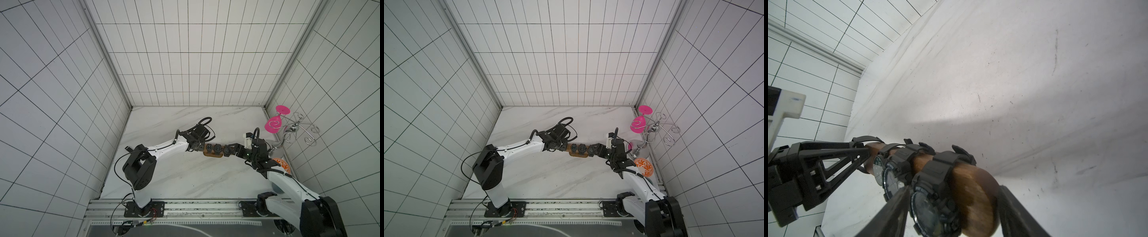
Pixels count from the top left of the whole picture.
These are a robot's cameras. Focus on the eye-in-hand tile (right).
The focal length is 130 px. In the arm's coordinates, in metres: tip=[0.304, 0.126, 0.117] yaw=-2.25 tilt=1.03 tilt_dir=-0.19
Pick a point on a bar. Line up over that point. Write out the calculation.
Bar: at (973, 194)
Going straight down, the gripper lands at: (960, 193)
Gap right in the picture ≈ 0.011 m
Gap up in the picture ≈ 0.000 m
Picture right, in the arm's axes = (cos(yaw), sin(yaw)) = (cos(-2.25), sin(-2.25)) = (-0.628, -0.778)
Picture up, in the arm's axes = (-sin(yaw), cos(yaw)) = (0.778, -0.628)
Move = gap right · picture right + gap up · picture up = 0.011 · (-0.628, -0.778) + 0.000 · (0.778, -0.628) = (-0.007, -0.009) m
New position = tip + move = (0.304, 0.126) + (-0.007, -0.009) = (0.297, 0.117) m
Distance to move = √((-0.007)² + (-0.009)²) = 0.011 m
Lined up before the move (within 0.02 m)? 0.011 < 0.02, so yes
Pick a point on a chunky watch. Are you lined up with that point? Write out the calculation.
Chunky watch: at (931, 205)
Going straight down, the gripper lands at: (960, 193)
Gap right in the picture ≈ -0.020 m
Gap up in the picture ≈ -0.007 m
Picture right, in the arm's axes = (cos(yaw), sin(yaw)) = (cos(-2.25), sin(-2.25)) = (-0.628, -0.778)
Picture up, in the arm's axes = (-sin(yaw), cos(yaw)) = (0.778, -0.628)
Move = gap right · picture right + gap up · picture up = -0.020 · (-0.628, -0.778) + (-0.007) · (0.778, -0.628) = (0.007, 0.020) m
New position = tip + move = (0.304, 0.126) + (0.007, 0.020) = (0.311, 0.146) m
Distance to move = √(0.007² + 0.020²) = 0.021 m
Lined up (within 0.02 m)? 0.021 ≥ 0.02, so no
